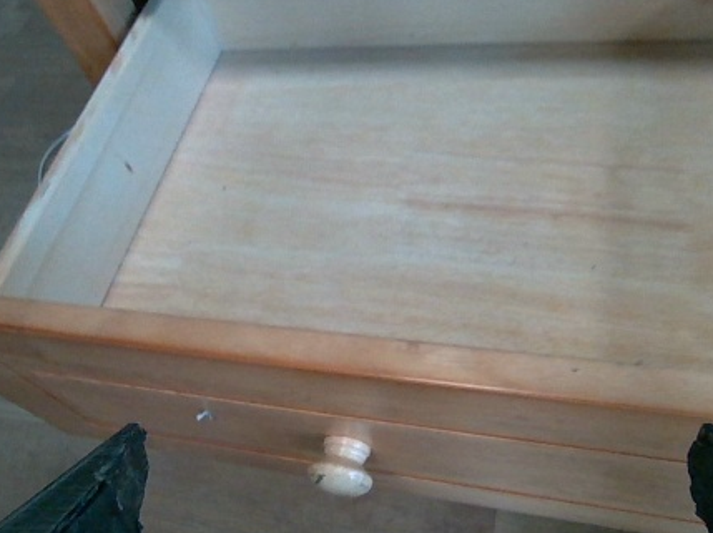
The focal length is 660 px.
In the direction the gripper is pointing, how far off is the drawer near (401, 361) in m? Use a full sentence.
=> Depth-wise, along the approach, the drawer near (401, 361) lies in front of the fingers by 0.088 metres.
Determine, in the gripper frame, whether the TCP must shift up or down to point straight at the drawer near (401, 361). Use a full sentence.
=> To aim directly at the drawer near (401, 361), the end effector must shift, in its own frame, down.
